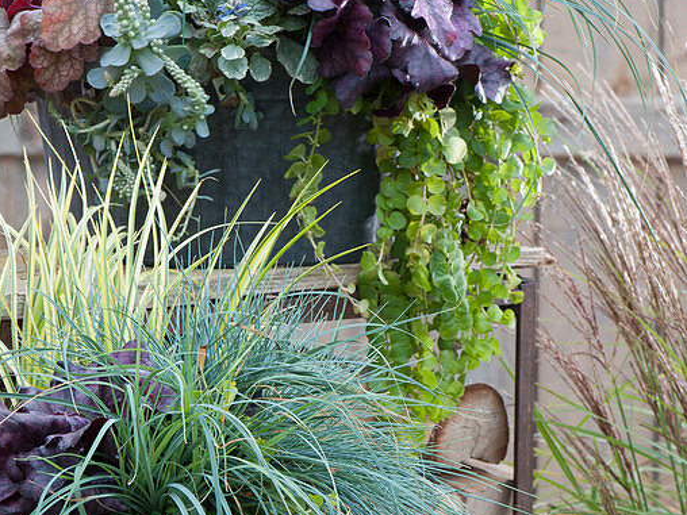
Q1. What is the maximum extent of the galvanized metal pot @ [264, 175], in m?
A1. 0.36 m.

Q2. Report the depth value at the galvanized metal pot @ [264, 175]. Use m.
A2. 2.52 m.

